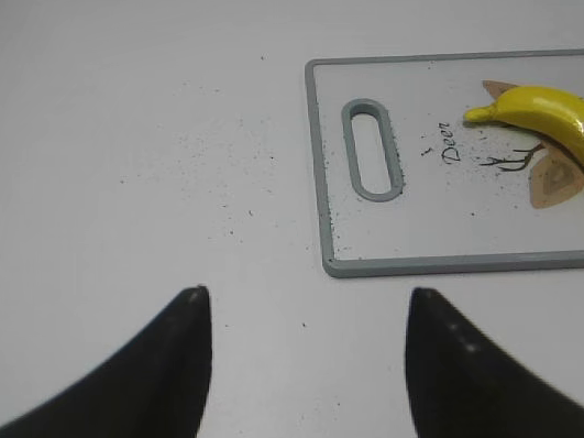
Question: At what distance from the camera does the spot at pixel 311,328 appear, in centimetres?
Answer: Around 35.8 centimetres.

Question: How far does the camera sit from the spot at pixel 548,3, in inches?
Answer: Around 22.1 inches.

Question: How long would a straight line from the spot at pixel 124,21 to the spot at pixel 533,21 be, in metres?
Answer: Around 0.421 metres.

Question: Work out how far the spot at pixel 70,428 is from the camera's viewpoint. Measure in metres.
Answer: Around 0.070 metres.

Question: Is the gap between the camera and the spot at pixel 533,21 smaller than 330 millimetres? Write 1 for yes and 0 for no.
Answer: 0

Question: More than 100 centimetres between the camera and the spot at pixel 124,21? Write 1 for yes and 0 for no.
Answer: 0

